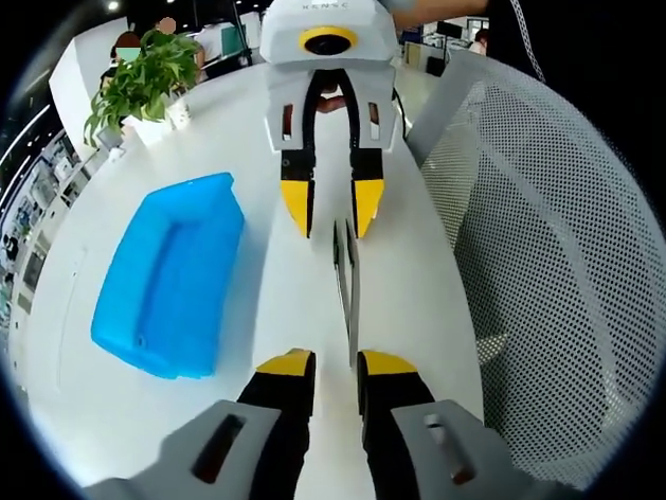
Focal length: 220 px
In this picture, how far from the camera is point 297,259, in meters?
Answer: 0.179 m.
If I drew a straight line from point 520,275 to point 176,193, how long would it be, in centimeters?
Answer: 32.2 cm.
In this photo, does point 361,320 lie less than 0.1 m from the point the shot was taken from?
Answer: Nope.
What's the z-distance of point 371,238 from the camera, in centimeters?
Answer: 18.4 cm.
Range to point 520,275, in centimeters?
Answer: 13.3 cm.
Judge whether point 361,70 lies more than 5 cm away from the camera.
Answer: Yep.
